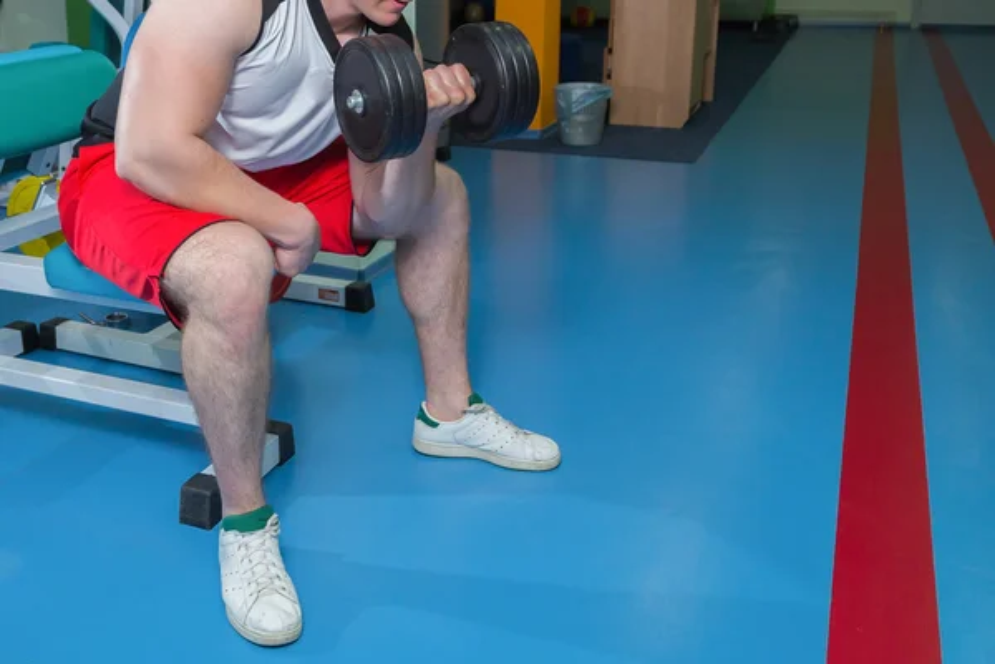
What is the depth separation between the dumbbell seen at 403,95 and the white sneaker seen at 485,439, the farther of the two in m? 0.63
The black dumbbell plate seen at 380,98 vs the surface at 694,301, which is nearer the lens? black dumbbell plate seen at 380,98
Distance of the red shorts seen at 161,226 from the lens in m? 2.69
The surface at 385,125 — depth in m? 2.53
